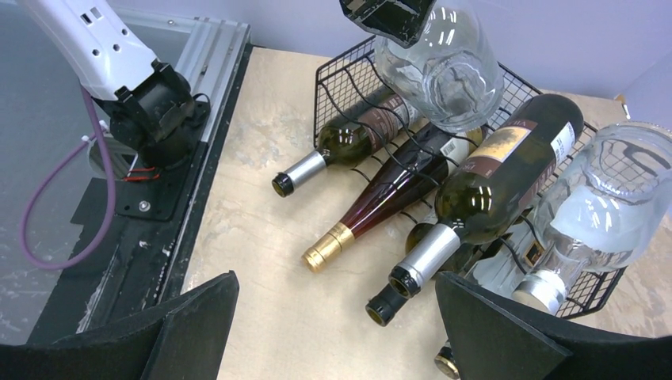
<question>Splitting the picture with one vertical line so the silver capsule at [433, 252] and the gold capsule at [329, 247] land on different sides, which side gets the gold capsule at [329, 247]: right or left?</question>
<answer>left</answer>
<question>To shift a zoomed-in viewing window from the gold capsule at [329, 247] over to the silver capsule at [433, 252], would the window move left or right?</question>
<answer>right</answer>
